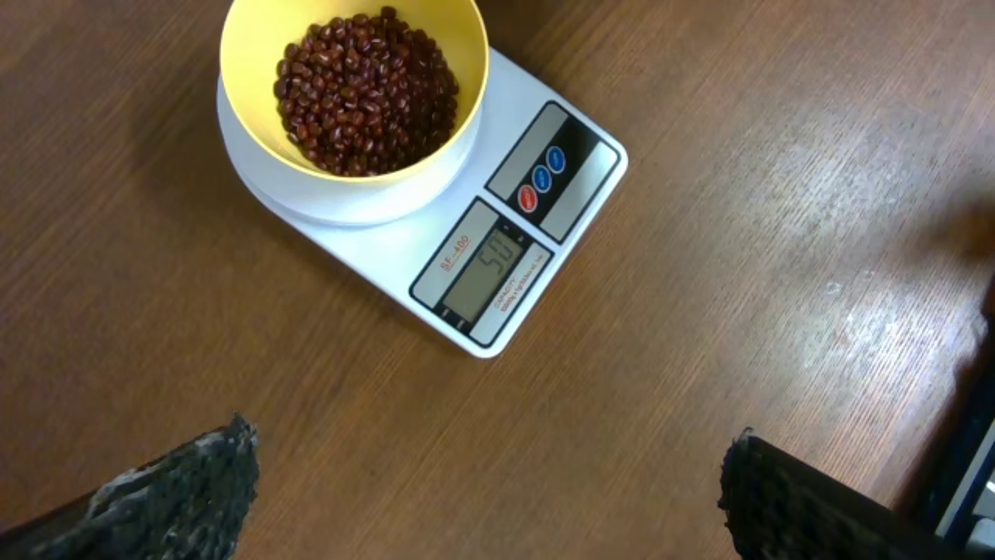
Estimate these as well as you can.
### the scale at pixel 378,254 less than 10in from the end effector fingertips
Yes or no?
yes

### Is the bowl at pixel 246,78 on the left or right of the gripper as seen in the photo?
left

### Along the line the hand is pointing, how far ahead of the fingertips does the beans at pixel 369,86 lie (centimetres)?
20.6cm

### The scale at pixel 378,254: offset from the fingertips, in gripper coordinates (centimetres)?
left by 6.5cm, down by 3.7cm, forward by 18.4cm

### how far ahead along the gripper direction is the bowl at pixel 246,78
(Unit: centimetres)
18.5cm

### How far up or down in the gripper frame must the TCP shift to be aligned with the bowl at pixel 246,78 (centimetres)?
up by 5.4cm

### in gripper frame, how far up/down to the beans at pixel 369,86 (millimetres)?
up by 48mm

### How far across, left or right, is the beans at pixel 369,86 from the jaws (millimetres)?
left by 66mm

